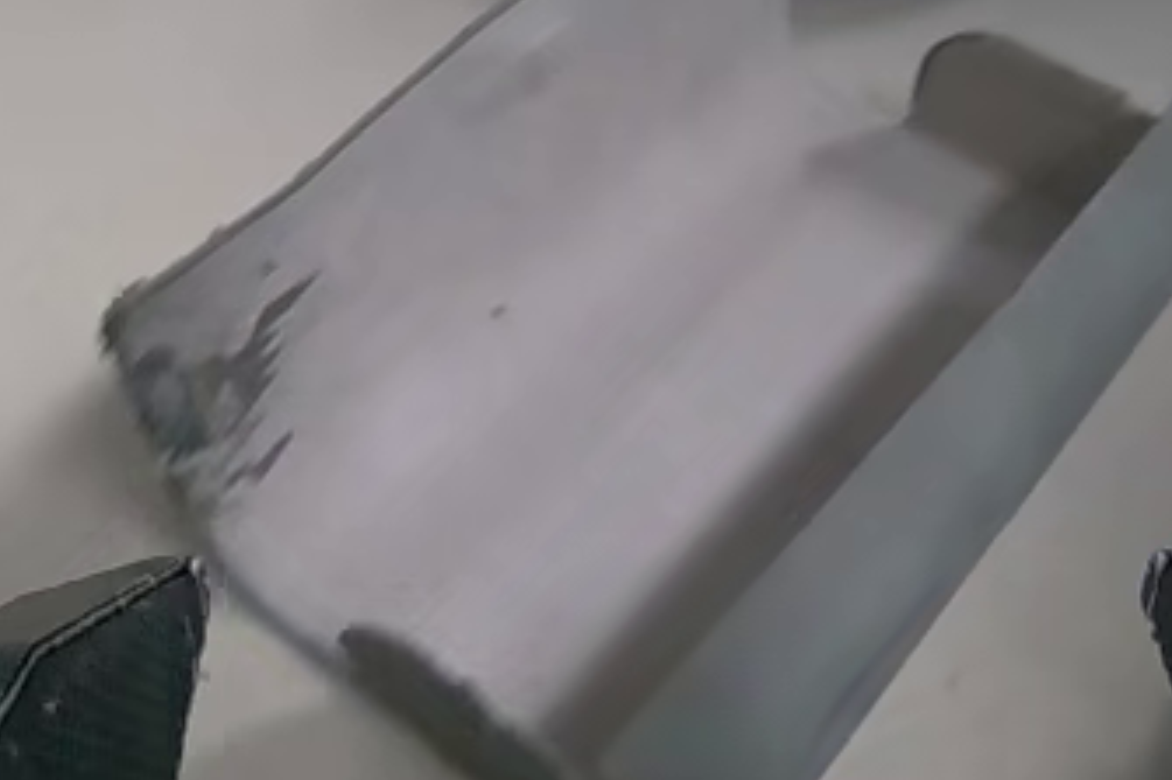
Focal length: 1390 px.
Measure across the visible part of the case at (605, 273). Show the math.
Real size ≈ 10.0 cm
Endpoints: (379, 103), (981, 554)
Apparent size = √((981 − 379)² + (554 − 103)²) = 752 px
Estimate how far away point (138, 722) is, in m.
0.09
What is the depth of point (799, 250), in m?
0.24
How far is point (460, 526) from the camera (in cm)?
20.4
